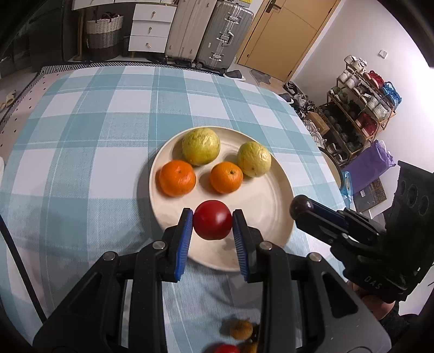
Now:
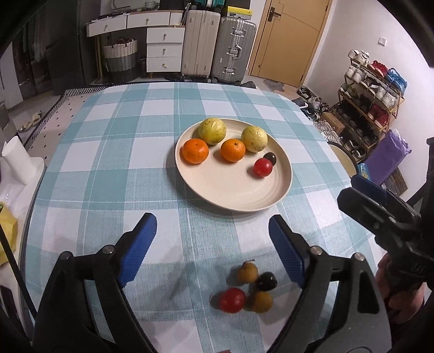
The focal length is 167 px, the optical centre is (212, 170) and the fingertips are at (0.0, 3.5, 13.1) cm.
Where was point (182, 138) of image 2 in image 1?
[160, 155]
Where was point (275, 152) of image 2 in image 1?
[276, 176]
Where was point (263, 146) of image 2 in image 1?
[265, 171]
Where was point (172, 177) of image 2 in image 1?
[144, 214]
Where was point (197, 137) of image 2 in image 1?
[180, 157]
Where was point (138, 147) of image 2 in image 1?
[101, 162]
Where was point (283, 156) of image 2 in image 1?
[285, 183]
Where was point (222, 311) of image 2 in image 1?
out of view
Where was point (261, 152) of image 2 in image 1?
[261, 177]
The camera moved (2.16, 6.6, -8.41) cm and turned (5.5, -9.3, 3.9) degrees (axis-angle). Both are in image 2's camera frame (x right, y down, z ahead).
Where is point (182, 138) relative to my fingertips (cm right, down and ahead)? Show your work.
Same point in image 1: (160, 155)
Lens distortion: small
Corrected for the turn = (160, 155) rotated by (-5.5, 9.3, -3.9) degrees = (188, 174)
Parallax in y = 174 − 138 = 36 px
Pixels from centre = 174 − 170 = 4 px
Depth = (focal length × move down − pixels from centre × move ahead) ÷ parallax = (167 × 6.6 − 4 × (-8.41)) ÷ 36 = (1102.2 − (-33.64)) ÷ 36 = 1135.84 ÷ 36 = 31.6 cm
Right of the camera ≈ -5.9 cm
Down from the camera ≈ -6.0 cm
From the fingertips = (right, down, depth) − fingertips = (-5.9, -6.0, 31.6) − (0.0, 3.5, 13.1) = (-5.9, -9.5, 18.5) cm
Would the fingertips close on that exact spot? no
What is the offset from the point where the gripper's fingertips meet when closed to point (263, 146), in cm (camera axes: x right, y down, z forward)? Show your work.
Same point in image 1: (265, 171)
Lens distortion: small
Corrected for the turn = (265, 171) rotated by (-5.5, 9.3, -3.9) degrees = (298, 183)
Parallax in y = 183 − 146 = 37 px
Pixels from centre = 183 − 170 = 13 px
Depth = (focal length × move down − pixels from centre × move ahead) ÷ parallax = (167 × 6.6 − 13 × (-8.41)) ÷ 37 = (1102.2 − (-109.33)) ÷ 37 = 1211.53 ÷ 37 = 32.7 cm
Right of the camera ≈ 10.4 cm
Down from the camera ≈ -4.8 cm
From the fingertips = (right, down, depth) − fingertips = (10.4, -4.8, 32.7) − (0.0, 3.5, 13.1) = (10.4, -8.3, 19.6) cm
Would the fingertips close on that exact spot? no
